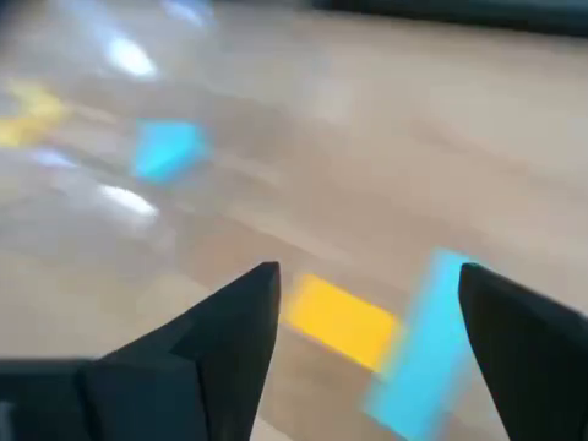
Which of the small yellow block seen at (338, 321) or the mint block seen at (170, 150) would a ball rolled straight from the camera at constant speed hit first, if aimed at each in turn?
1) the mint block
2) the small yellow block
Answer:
2
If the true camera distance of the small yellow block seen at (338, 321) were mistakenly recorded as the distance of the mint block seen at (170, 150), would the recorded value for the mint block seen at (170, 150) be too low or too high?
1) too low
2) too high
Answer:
1
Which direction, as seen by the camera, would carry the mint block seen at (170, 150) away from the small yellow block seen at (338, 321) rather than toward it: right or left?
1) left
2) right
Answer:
1
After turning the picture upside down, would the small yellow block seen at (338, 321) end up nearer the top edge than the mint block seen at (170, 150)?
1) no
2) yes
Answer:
2
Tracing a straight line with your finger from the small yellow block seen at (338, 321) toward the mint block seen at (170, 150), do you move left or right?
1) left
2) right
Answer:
1
